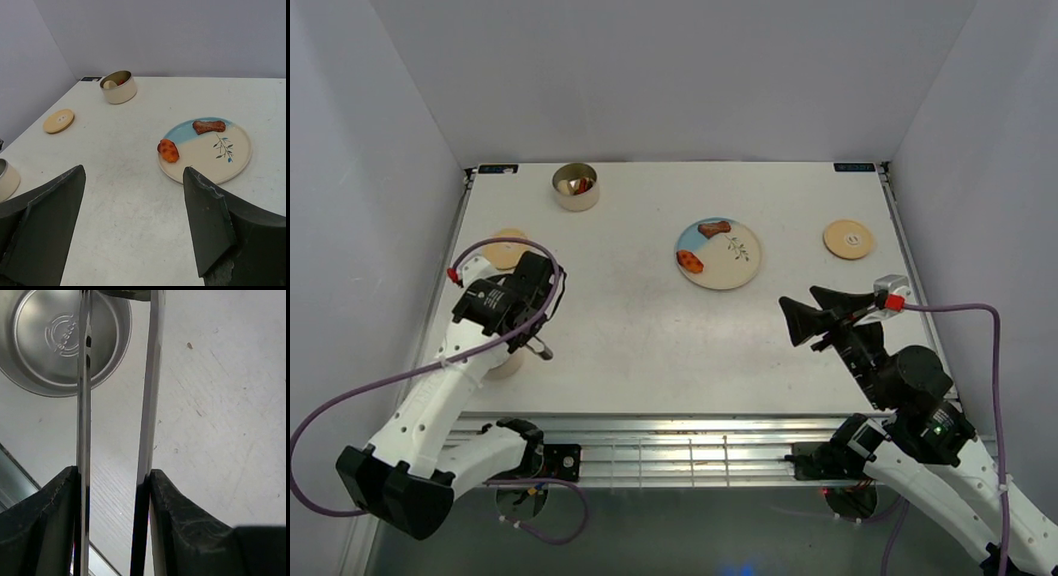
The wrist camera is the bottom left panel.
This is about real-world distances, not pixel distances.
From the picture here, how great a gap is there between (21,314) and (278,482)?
312 millimetres

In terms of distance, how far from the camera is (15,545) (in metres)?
0.06

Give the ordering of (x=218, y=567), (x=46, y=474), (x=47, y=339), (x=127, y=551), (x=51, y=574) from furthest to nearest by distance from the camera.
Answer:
(x=127, y=551) → (x=46, y=474) → (x=47, y=339) → (x=51, y=574) → (x=218, y=567)

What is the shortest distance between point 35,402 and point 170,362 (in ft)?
0.46

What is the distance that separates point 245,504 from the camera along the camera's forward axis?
0.34 metres

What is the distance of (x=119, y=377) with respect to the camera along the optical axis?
0.31 metres

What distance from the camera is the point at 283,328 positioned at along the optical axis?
0.32 metres

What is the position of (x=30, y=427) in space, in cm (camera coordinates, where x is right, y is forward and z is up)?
(-11.4, 30.9, 0.6)

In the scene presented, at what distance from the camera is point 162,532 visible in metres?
0.09

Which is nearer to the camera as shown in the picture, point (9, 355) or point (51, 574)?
point (51, 574)

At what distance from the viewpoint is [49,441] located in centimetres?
31.3

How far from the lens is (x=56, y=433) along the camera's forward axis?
31.3cm

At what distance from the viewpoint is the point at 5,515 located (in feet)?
0.28

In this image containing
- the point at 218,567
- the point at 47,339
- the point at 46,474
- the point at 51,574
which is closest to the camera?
the point at 218,567

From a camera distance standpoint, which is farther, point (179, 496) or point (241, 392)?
point (241, 392)

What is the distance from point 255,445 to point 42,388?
224mm

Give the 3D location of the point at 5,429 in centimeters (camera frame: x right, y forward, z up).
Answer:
(-13.8, 30.7, 0.3)

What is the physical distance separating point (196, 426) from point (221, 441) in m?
0.03

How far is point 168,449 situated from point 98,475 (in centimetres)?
7.8

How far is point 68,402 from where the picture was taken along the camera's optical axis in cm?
30.9

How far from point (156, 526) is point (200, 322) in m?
0.25

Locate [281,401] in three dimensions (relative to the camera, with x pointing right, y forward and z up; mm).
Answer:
(143, 330, 33)

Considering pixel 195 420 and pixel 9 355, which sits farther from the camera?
pixel 195 420
